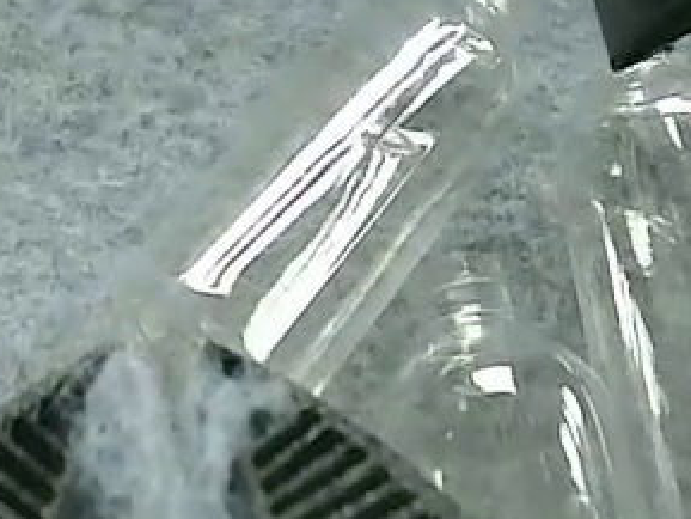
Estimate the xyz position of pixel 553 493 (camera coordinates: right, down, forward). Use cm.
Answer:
(3.9, 4.4, 21.5)

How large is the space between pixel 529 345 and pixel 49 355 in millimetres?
97

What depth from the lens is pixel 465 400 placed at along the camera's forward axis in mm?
219

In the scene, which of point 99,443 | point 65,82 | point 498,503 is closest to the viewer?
point 99,443

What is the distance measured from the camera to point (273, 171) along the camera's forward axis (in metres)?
0.23

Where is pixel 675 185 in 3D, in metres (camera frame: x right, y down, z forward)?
(0.072, -0.017, 0.252)

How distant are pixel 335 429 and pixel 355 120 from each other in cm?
13.9

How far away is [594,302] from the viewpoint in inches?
9.24

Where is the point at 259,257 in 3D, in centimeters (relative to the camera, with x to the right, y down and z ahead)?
(-1.8, 0.0, 22.4)

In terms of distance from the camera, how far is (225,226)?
0.743 feet

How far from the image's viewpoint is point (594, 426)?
0.22m

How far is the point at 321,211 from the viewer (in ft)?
0.76

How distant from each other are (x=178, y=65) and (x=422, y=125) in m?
0.06

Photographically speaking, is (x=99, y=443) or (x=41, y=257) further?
(x=41, y=257)

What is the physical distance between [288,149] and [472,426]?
70 millimetres

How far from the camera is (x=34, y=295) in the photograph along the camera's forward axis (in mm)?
212

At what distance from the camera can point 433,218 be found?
0.24 meters

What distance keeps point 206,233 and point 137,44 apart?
52mm

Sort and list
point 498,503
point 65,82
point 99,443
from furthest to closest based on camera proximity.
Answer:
point 65,82, point 498,503, point 99,443

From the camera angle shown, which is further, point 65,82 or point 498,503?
point 65,82

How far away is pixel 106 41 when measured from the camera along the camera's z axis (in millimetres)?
242

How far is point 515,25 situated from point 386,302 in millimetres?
83
